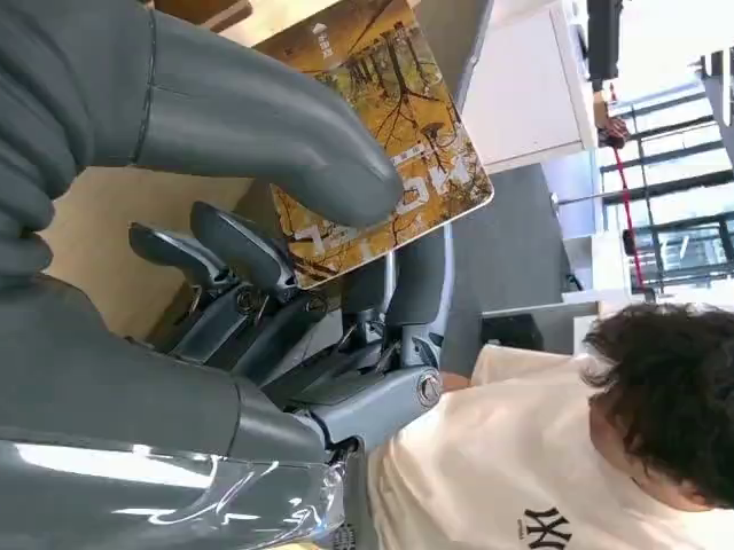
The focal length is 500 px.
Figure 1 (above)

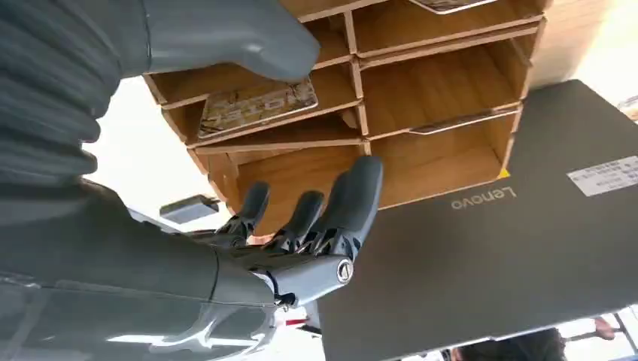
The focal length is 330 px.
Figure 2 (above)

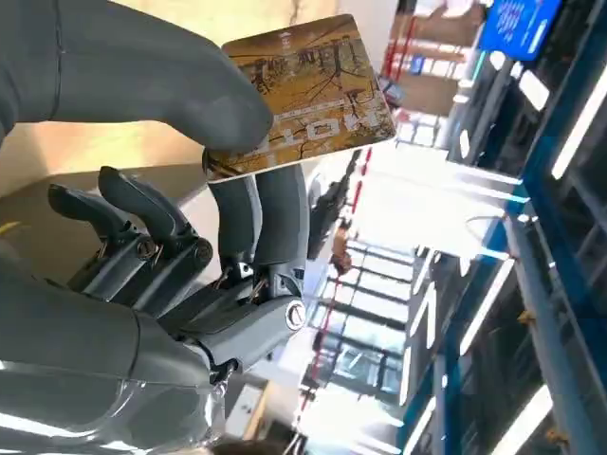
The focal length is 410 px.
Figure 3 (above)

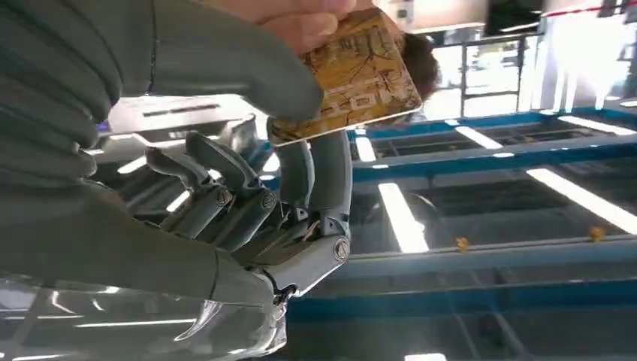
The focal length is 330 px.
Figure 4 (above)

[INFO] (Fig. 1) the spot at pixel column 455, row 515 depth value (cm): 71
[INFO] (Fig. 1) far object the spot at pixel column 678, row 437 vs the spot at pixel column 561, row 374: spot at pixel column 561, row 374
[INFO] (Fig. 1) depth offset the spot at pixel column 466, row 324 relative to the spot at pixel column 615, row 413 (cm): 232
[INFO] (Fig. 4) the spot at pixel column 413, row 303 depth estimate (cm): 223
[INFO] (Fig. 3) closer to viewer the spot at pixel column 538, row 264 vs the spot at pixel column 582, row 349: spot at pixel column 582, row 349
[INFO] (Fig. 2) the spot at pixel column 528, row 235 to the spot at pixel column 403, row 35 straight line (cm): 22
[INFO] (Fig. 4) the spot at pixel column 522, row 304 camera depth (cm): 208
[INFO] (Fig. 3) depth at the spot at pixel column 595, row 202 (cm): 290
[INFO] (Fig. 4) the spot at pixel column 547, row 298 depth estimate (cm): 202
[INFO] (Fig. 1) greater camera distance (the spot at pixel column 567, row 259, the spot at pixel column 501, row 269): spot at pixel column 567, row 259
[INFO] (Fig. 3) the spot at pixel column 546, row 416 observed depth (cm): 262
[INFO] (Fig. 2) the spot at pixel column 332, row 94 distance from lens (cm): 19
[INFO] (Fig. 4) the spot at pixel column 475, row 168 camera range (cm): 374
